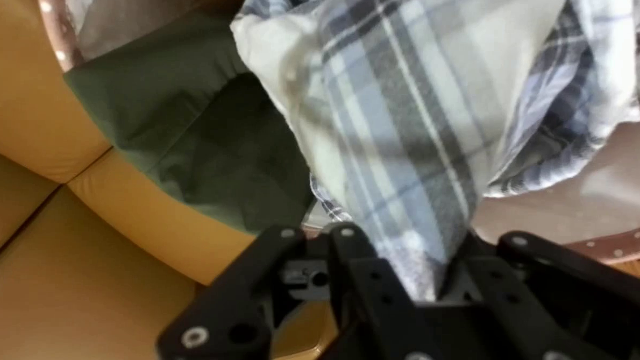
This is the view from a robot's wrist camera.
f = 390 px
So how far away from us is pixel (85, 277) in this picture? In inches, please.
The depth is 41.1 inches.

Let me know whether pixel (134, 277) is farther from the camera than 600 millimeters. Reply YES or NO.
YES.

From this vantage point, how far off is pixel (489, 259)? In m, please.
Pixel (489, 259) sits about 0.105 meters away.

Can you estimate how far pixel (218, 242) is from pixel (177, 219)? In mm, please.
The distance is about 131 millimeters.

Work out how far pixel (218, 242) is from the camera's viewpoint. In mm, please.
Approximately 1125 millimeters.

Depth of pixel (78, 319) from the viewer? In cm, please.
Pixel (78, 319) sits about 101.5 centimeters away.

